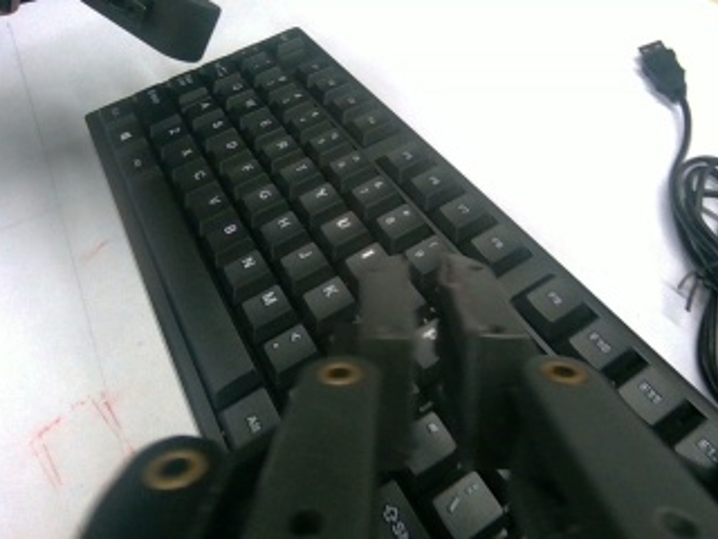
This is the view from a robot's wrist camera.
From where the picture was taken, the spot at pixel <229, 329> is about 6.5 inches away.
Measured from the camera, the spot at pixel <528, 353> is 3.0 inches away.
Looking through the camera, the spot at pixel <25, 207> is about 9.4 inches away.
